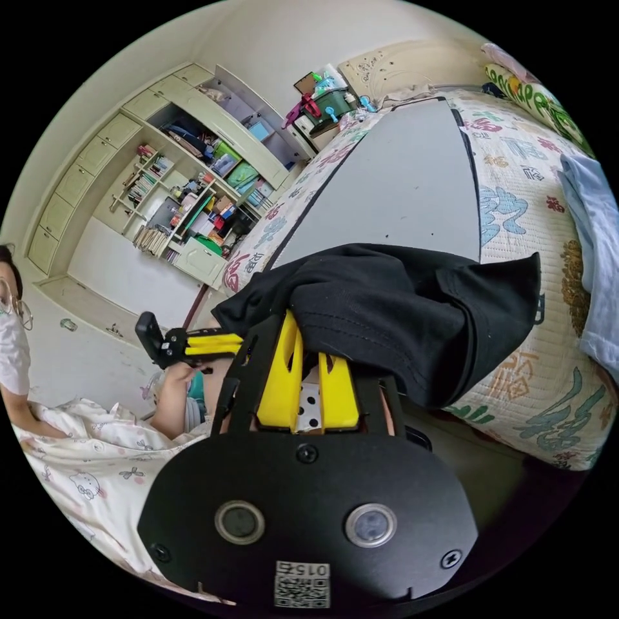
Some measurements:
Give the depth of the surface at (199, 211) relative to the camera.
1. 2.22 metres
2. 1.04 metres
1. 2.22 metres
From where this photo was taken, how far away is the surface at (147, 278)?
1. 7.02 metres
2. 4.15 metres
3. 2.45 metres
3. 2.45 metres
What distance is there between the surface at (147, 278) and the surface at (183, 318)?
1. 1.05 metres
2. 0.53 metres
1. 1.05 metres
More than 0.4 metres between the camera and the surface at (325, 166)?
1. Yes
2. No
1. Yes
